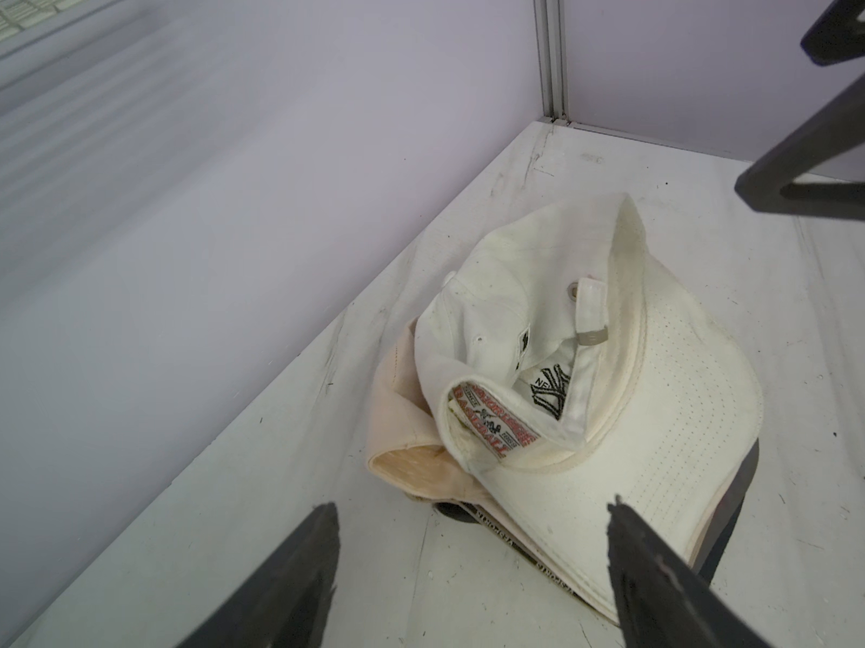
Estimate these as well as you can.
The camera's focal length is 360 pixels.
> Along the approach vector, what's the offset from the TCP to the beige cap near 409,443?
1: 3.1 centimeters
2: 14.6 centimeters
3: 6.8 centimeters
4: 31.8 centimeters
3
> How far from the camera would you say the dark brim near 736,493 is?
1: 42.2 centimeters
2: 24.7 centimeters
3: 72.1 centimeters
2
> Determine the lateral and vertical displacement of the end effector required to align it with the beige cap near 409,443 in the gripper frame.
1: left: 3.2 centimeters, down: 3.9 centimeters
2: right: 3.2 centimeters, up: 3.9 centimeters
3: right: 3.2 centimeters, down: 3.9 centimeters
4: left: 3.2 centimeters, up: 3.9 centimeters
1
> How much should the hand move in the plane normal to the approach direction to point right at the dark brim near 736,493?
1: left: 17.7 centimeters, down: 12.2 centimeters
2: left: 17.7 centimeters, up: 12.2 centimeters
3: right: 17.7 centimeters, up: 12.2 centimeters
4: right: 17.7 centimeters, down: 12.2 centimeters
4
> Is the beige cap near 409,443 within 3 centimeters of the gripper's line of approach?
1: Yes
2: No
2
